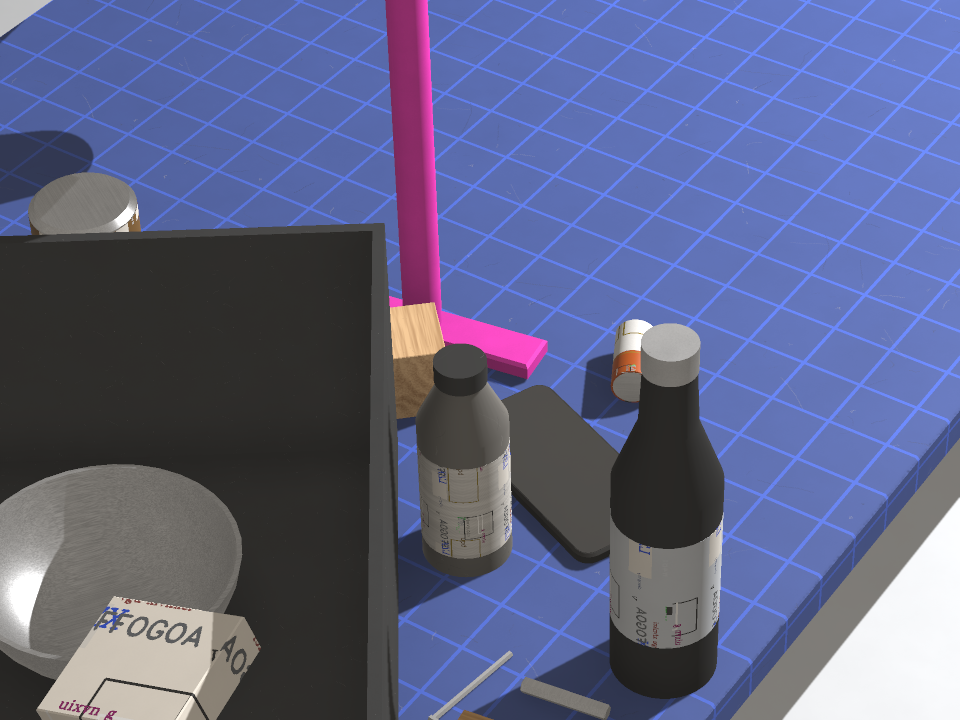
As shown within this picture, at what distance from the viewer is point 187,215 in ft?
6.149

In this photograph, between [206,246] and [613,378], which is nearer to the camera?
[206,246]

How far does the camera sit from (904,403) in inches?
67.32

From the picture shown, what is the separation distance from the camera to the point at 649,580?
1472mm

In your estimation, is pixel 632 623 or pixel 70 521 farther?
pixel 70 521

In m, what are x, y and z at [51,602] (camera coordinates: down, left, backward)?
(0.138, 0.244, -1.586)

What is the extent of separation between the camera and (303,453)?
66.35 inches

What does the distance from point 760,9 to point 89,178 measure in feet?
1.904

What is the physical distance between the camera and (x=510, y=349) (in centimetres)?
174.0

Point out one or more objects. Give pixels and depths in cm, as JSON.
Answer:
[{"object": "phone", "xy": [561, 471], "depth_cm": 165.9}, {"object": "bottle", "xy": [464, 467], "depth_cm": 154.9}]

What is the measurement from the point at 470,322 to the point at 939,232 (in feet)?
1.065

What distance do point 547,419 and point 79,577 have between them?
0.987ft

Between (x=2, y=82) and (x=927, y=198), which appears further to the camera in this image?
(x=2, y=82)

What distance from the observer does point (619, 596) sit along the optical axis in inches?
58.94

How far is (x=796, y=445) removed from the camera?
1.683 meters

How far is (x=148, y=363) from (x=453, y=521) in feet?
0.690

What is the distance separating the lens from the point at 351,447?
1685 millimetres

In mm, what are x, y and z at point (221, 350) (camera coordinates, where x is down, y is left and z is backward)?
(-6, 152, -1633)
